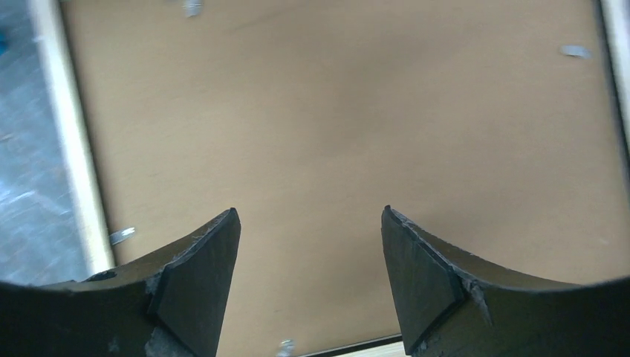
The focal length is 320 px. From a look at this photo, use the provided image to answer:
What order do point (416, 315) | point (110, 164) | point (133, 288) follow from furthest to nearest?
point (110, 164), point (416, 315), point (133, 288)

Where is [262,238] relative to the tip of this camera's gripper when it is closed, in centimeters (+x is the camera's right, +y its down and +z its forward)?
(-3.8, 2.9, 10.0)

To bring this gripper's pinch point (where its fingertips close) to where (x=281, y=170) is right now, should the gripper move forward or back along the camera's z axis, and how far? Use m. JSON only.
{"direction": "forward", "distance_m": 0.100}

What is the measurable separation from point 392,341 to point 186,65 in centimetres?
27.0

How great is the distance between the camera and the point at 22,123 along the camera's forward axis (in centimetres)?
25.2

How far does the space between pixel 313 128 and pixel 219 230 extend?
0.495 ft

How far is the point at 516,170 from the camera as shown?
0.258 m

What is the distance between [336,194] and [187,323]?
0.176 meters

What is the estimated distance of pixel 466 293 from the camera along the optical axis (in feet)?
0.221

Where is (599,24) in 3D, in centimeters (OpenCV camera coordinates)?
(23.4, -12.7, 26.1)

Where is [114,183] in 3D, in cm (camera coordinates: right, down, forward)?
(-15.3, 0.3, 24.5)

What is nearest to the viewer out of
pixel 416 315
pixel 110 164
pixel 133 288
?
pixel 133 288

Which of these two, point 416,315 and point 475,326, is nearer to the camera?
point 475,326

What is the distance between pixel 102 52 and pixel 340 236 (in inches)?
9.16

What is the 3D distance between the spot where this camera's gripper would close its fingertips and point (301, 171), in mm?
104

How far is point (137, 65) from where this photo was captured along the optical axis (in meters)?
0.245

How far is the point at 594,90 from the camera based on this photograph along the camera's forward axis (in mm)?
262

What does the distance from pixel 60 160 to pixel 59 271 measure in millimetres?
89

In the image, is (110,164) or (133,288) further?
(110,164)

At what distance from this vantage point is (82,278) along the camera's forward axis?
0.836 feet

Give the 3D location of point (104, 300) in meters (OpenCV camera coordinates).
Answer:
(-0.035, 0.020, 0.053)

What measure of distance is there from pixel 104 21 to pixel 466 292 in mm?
299

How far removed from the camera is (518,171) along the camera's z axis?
0.847 ft

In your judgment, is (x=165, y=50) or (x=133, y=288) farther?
(x=165, y=50)

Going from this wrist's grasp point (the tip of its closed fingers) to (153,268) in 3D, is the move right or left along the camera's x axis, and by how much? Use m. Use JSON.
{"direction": "left", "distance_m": 0.038}

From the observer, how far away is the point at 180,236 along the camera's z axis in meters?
0.247

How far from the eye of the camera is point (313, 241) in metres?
0.252
